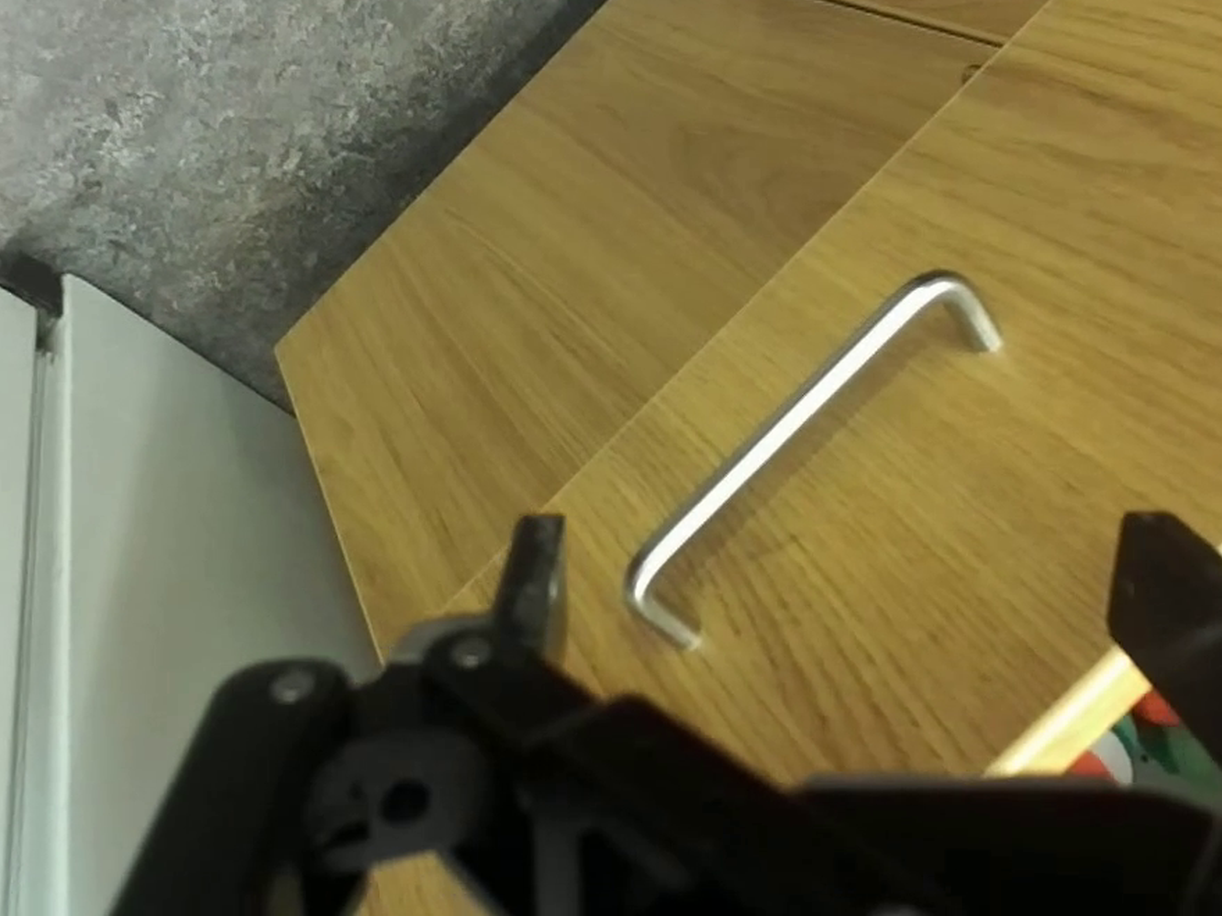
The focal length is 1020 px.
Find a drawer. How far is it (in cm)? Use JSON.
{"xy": [729, 97], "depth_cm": 64.7}
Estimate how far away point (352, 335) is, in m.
0.784
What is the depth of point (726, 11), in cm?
71.0
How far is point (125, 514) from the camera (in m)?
0.624
